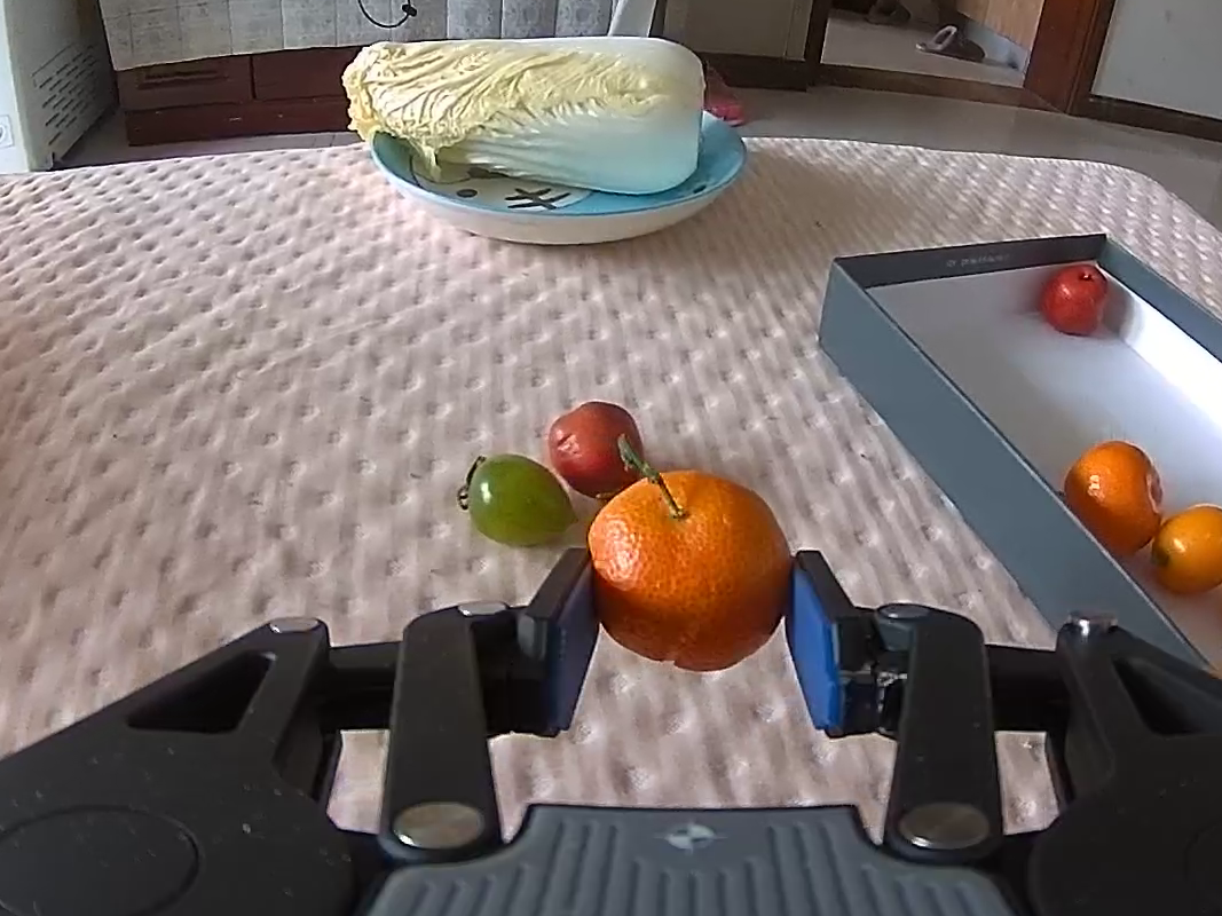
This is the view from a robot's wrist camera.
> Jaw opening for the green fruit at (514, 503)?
about 3.4 cm
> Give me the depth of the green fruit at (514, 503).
about 24.7 cm
